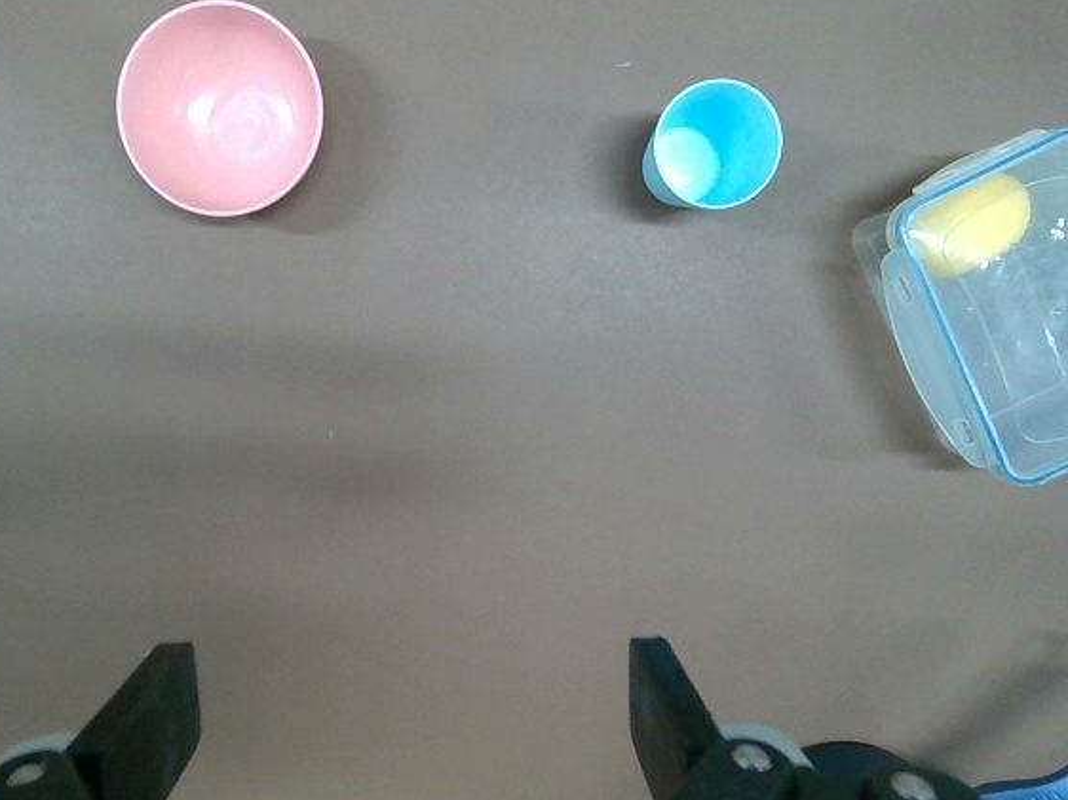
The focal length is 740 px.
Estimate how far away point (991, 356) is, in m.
0.471
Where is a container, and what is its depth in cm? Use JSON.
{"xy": [992, 303], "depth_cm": 46.9}
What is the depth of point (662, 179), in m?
0.469
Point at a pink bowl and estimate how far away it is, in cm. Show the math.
Position in the image: (217, 107)
Opposite edges: (219, 0), (219, 215)
Size in the image = 215 − 0 = 215 px
Actual size ≈ 13.3 cm
Distance from the camera = focal length × actual size ÷ size in the image = 740 × 13.3 ÷ 215 = 45.8 cm
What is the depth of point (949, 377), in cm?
46.0
